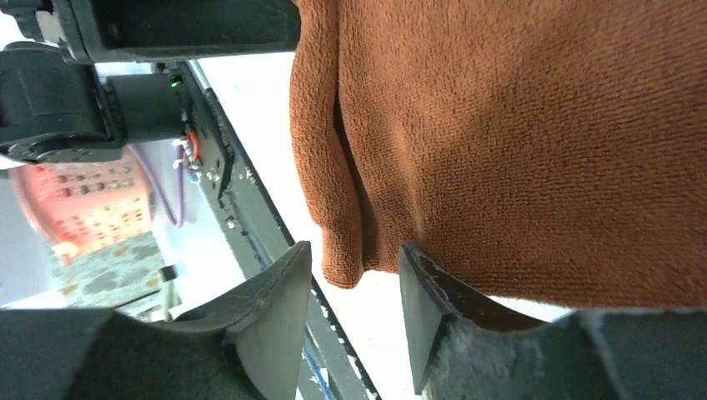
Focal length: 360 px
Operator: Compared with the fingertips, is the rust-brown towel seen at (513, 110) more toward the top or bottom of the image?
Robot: top
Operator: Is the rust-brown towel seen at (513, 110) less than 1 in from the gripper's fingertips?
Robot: nope
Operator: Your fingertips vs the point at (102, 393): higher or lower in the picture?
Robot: higher
